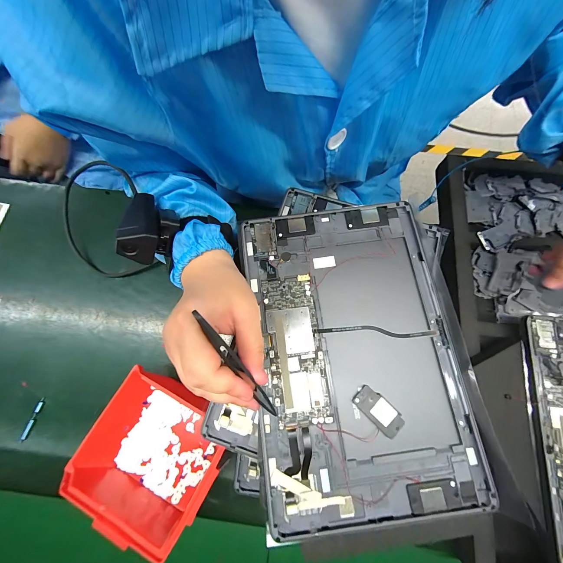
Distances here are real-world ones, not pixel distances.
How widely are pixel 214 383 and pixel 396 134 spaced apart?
27.4 centimetres

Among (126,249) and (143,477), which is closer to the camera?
(126,249)

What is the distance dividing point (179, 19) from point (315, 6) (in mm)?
84

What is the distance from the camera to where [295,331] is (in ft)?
0.732

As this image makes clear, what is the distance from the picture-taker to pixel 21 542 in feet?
0.862

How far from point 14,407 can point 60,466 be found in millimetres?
92

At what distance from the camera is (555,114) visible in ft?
0.782

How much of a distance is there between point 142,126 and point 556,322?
0.433m

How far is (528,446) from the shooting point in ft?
0.816

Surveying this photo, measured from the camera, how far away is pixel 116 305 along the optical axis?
1.123 feet

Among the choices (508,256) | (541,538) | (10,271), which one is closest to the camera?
(541,538)

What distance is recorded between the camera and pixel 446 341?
8.52 inches

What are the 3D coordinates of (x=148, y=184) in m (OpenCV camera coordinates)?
(-0.139, -0.102, 0.267)

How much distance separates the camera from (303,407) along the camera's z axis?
0.207 m

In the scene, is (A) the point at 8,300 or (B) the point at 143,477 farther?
(A) the point at 8,300

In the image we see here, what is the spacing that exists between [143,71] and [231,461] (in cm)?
33.2

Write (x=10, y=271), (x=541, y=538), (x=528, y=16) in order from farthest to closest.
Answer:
(x=10, y=271), (x=541, y=538), (x=528, y=16)

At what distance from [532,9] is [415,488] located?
345 mm

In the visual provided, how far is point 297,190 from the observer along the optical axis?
0.903ft

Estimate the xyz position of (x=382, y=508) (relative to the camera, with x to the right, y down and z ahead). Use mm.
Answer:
(75, 169, 188)

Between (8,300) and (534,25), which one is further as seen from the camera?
(8,300)

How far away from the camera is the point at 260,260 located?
24.0 centimetres

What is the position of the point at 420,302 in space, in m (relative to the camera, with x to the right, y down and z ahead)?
(0.126, 0.019, 0.229)
